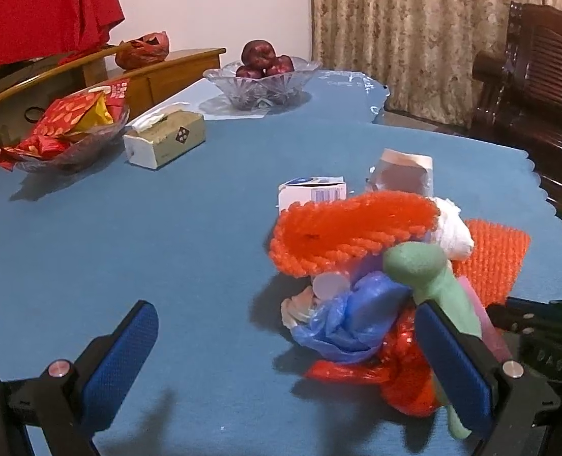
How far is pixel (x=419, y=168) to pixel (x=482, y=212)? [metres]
0.136m

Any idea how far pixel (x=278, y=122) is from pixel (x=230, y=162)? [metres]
0.161m

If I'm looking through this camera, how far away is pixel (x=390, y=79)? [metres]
2.031m

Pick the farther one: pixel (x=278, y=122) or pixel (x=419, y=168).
pixel (x=278, y=122)

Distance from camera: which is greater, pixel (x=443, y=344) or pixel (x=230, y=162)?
pixel (x=230, y=162)

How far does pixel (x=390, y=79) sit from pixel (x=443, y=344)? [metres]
2.378m

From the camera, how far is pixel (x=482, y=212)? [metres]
0.320m

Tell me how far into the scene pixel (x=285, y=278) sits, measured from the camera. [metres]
0.272m

